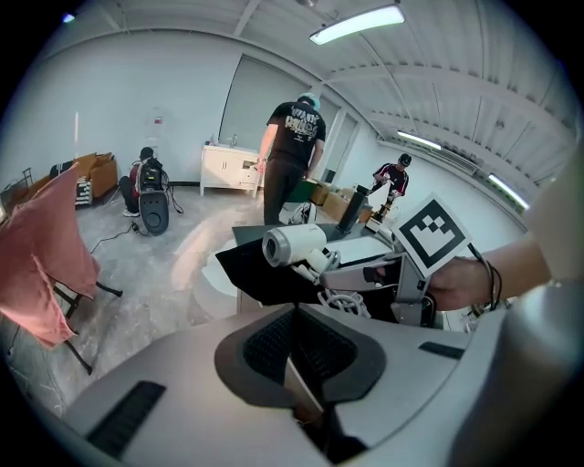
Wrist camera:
Query: Give me the range from the camera to the spot at (x=327, y=200).
Options: 203.5 cm | 298.8 cm
Result: 298.8 cm
Query: Length of the straight line joining the spot at (x=215, y=161) and the spot at (x=377, y=271)?
Options: 234.5 cm | 431.5 cm
Result: 234.5 cm
Query: Need depth of the spot at (x=191, y=222) from the camera.
Options: 136.8 cm | 70.2 cm | 519.0 cm | 266.5 cm
Result: 136.8 cm
